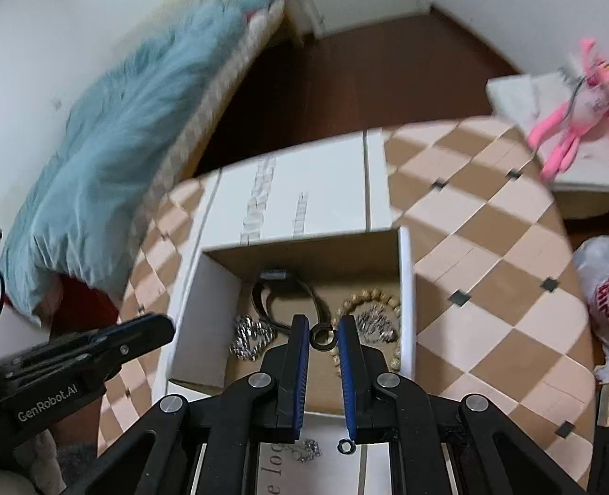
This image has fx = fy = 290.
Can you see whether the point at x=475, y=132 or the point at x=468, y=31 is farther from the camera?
the point at x=468, y=31

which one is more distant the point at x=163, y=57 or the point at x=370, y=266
the point at x=163, y=57

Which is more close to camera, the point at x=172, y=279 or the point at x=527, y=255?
the point at x=527, y=255

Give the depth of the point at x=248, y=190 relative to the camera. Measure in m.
0.377 metres

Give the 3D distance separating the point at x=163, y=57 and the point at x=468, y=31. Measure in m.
1.776 metres

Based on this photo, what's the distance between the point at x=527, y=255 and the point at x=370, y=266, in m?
0.140 metres

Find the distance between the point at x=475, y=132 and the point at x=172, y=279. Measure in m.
0.419 metres

